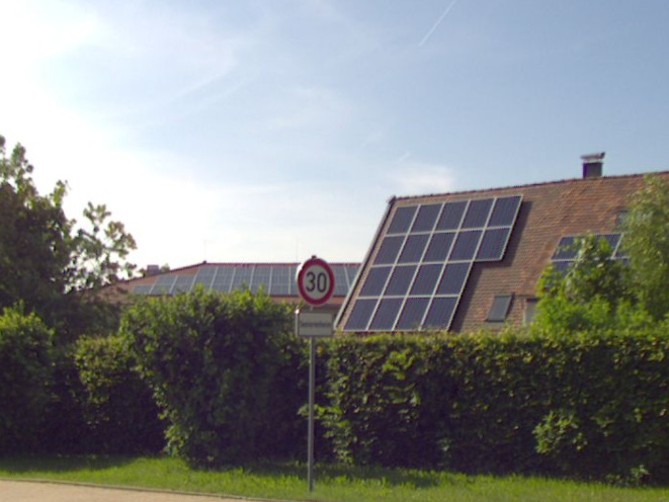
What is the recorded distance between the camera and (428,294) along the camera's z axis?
36.4 metres

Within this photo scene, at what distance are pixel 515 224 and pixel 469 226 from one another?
1.67m

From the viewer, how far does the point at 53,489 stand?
1518 centimetres

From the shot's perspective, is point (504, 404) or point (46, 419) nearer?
point (504, 404)

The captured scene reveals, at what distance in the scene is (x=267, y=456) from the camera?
60.6 feet

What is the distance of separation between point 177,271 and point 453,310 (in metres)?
30.1

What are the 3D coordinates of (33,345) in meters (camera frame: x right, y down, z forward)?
(-5.92, 1.77, 19.24)

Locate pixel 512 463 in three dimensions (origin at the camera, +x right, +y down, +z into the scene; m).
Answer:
(2.71, 3.17, 15.76)

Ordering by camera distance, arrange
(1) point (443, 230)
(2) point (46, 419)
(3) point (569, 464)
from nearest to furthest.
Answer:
(3) point (569, 464) → (2) point (46, 419) → (1) point (443, 230)

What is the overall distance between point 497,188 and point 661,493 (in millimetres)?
26579

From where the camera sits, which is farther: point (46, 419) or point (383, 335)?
point (46, 419)

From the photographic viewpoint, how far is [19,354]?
735 inches

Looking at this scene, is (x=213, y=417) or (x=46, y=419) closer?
(x=213, y=417)

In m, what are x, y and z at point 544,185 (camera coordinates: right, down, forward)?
(7.49, -2.20, 38.69)

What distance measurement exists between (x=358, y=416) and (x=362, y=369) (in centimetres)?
77

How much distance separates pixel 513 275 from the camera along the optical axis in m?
35.8

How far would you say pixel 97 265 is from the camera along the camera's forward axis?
89.2 ft

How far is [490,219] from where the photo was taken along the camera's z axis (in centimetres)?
3841

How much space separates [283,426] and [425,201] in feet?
77.0

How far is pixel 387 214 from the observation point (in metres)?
41.1

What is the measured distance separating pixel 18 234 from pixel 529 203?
19230 millimetres

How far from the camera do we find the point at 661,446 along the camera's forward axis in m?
14.3

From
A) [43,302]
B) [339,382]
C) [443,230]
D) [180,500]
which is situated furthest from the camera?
[443,230]
